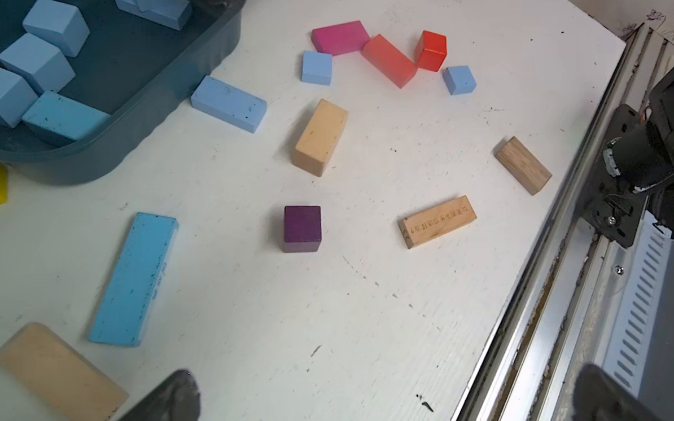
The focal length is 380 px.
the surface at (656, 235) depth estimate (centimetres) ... 40.2
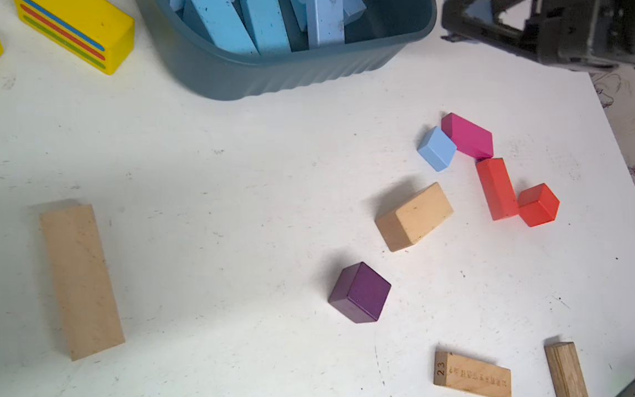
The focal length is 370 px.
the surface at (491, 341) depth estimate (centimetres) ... 33.6
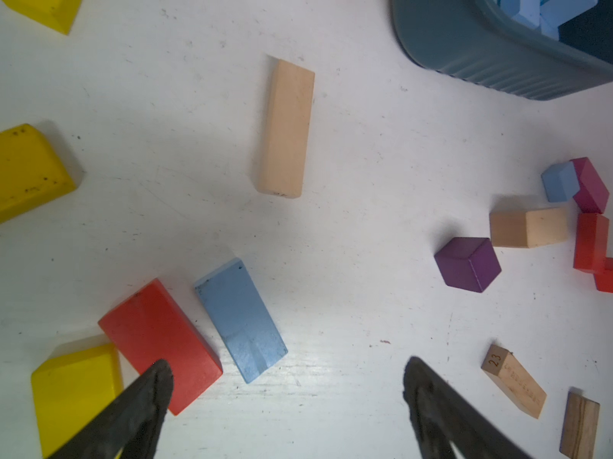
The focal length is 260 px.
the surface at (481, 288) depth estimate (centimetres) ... 20.2
